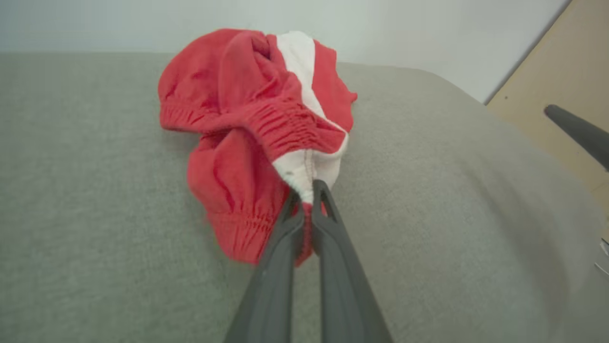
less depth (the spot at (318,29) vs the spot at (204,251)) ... spot at (204,251)
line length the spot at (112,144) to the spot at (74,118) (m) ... 0.051
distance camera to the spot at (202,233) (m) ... 0.153
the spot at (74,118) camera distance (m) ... 0.189
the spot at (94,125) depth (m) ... 0.190
